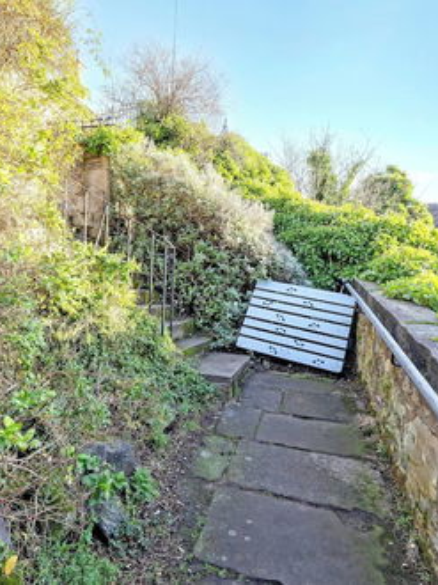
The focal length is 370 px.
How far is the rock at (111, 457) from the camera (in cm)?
199.2
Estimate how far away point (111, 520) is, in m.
1.732
